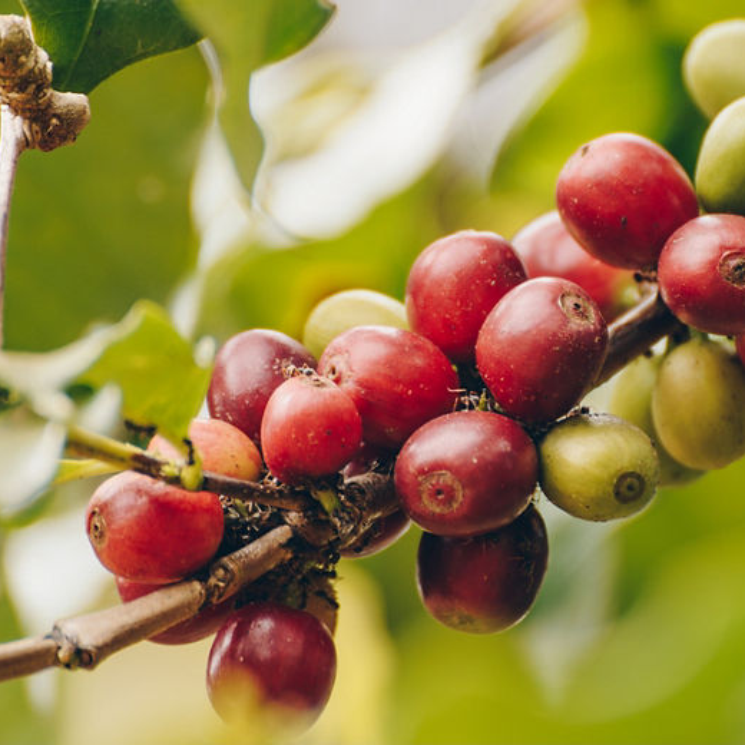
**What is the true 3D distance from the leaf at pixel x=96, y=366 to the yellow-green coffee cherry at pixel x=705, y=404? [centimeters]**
6.9 centimeters

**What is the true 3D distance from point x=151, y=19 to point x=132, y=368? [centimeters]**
4.7 centimeters

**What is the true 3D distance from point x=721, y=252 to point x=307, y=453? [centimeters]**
4.7 centimeters

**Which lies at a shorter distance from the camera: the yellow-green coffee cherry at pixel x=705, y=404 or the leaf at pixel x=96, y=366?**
the leaf

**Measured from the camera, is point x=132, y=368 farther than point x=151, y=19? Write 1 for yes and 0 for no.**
0

